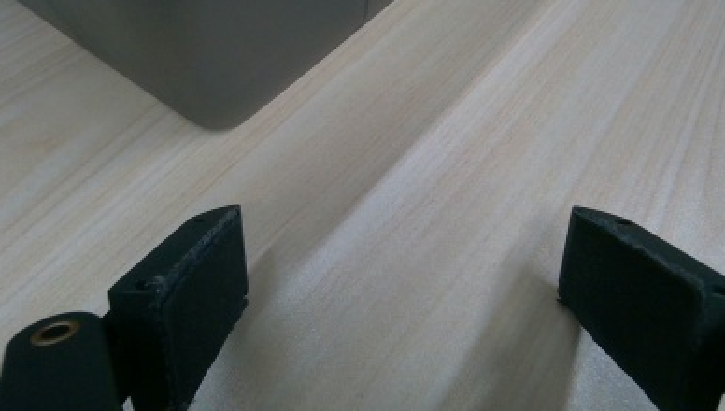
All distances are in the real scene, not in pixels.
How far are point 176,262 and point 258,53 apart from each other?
69 millimetres

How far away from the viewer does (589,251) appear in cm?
8.1

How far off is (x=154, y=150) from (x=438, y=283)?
0.093 meters

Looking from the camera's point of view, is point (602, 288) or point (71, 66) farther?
point (71, 66)

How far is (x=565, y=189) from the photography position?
11.7cm

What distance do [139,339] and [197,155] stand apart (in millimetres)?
72

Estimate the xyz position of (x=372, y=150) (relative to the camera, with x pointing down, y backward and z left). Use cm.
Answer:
(-1.7, -12.4, -0.3)

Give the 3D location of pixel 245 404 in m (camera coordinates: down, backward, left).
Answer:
(0.045, -0.092, 0.026)

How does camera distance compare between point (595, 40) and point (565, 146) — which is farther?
point (595, 40)

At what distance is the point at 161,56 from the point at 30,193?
6.0 cm

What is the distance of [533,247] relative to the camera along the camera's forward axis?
0.109 metres

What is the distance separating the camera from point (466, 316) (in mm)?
100

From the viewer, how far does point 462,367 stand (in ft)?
0.311

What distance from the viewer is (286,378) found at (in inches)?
3.70

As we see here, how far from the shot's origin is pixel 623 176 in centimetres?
11.8

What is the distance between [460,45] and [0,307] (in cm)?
15.7

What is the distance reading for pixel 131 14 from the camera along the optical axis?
0.088m

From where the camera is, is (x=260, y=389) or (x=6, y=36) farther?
(x=6, y=36)

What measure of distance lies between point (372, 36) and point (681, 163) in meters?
0.108

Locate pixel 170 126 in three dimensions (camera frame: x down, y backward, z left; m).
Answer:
(-0.025, -0.128, 0.061)

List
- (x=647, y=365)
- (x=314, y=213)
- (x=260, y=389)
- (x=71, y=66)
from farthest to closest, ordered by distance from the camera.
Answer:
(x=71, y=66)
(x=314, y=213)
(x=260, y=389)
(x=647, y=365)

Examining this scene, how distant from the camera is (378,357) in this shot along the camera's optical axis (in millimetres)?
96

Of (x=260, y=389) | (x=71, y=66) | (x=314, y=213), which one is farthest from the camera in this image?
(x=71, y=66)
